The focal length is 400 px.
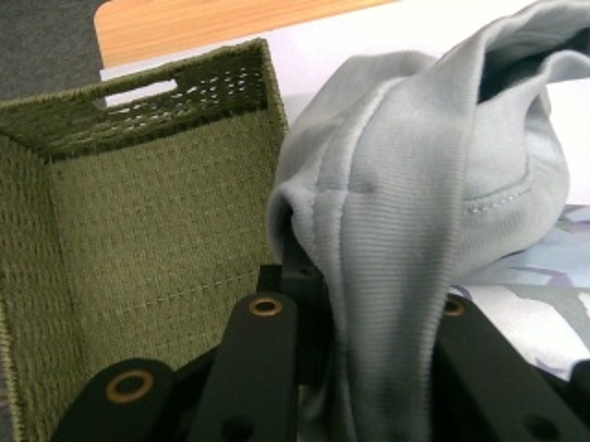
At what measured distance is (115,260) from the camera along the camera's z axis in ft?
1.383

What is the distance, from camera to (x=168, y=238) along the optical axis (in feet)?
1.400

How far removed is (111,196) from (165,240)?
0.077 meters

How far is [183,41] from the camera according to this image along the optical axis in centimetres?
46.5

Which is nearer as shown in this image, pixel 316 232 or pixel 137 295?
pixel 316 232

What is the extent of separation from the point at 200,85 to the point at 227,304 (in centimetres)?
22.2

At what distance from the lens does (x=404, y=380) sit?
0.071 m

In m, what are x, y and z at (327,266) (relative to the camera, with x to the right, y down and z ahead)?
(0.006, 0.009, 0.079)

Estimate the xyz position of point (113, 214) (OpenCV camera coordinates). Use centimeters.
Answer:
(-19.6, -0.7, 42.8)

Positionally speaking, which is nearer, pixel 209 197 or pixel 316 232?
pixel 316 232

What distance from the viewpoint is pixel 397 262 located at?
0.074 m

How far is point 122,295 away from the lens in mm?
418

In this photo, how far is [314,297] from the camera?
0.275ft

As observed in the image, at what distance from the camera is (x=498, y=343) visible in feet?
0.219

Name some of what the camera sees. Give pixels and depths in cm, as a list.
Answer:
- basket (141, 221): 42.8 cm

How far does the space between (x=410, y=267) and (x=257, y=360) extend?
3.2 centimetres

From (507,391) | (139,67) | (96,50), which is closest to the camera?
(507,391)

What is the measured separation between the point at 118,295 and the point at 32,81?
3.369ft
